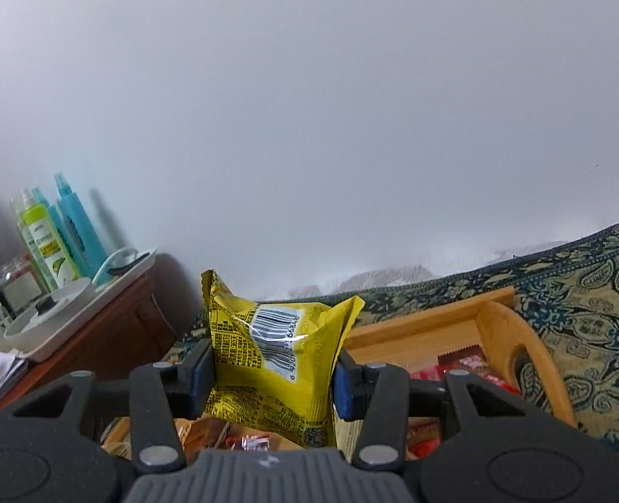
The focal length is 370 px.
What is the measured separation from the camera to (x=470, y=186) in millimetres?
451

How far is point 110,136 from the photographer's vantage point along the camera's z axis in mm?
543

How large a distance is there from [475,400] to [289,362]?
6.2cm

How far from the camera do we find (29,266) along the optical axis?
0.57m

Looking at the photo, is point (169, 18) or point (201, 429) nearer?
point (201, 429)

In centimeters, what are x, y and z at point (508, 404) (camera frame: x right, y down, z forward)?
(4.6, 3.4, 7.3)

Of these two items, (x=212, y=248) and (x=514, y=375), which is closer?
(x=514, y=375)

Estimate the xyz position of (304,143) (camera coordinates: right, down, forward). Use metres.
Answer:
(-0.005, -0.142, 0.481)

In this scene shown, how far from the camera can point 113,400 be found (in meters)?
0.08

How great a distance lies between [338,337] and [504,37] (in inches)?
17.16

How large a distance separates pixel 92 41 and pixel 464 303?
0.64 m

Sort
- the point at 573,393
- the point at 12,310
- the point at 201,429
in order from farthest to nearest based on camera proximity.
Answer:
1. the point at 12,310
2. the point at 201,429
3. the point at 573,393

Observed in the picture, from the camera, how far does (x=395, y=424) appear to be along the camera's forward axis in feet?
0.22

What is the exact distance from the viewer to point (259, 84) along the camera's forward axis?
45.8 cm

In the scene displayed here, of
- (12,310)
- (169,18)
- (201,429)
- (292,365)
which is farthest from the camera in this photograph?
(12,310)

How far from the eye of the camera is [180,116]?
1.649ft

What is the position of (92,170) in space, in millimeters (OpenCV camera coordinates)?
(-380, -146, 580)

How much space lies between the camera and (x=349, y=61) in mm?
420

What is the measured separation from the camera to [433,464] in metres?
0.05

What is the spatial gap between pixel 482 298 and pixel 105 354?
0.46 m

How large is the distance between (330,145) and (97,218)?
451mm

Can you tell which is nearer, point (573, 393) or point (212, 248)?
point (573, 393)

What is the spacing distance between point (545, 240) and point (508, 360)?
289 mm
